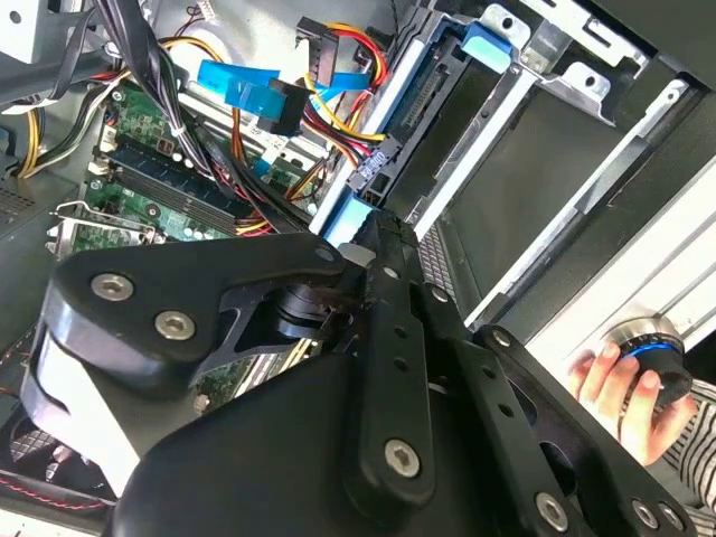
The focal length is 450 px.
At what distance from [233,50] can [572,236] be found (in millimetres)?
243

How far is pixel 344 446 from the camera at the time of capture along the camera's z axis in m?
0.07

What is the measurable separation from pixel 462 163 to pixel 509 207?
93 millimetres

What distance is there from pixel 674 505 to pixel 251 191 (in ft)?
0.77

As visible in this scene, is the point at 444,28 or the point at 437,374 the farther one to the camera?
the point at 444,28

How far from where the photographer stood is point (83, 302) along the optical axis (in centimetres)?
6.5

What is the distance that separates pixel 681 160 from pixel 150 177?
292mm

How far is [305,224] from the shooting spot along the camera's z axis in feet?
0.88

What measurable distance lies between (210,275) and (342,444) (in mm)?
40

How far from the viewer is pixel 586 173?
0.19 meters

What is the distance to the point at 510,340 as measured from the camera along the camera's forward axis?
0.393 feet

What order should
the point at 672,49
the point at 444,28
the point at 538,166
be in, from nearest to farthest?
the point at 672,49
the point at 444,28
the point at 538,166

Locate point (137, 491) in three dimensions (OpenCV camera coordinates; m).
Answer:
(-0.025, 0.026, 0.051)

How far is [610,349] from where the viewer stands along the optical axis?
15.45 inches

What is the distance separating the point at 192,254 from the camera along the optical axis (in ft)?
0.29

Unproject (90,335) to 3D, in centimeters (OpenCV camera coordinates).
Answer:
(-3.9, 1.0, 6.4)

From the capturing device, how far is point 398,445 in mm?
65

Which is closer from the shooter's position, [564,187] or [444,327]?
[444,327]

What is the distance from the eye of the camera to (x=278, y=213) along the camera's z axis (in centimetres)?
26.2

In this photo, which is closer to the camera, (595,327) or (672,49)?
(672,49)

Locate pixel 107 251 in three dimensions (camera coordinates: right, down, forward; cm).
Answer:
(-4.3, -0.3, 7.7)

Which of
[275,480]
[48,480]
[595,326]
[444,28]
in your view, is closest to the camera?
[275,480]

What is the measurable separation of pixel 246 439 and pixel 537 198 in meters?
0.20
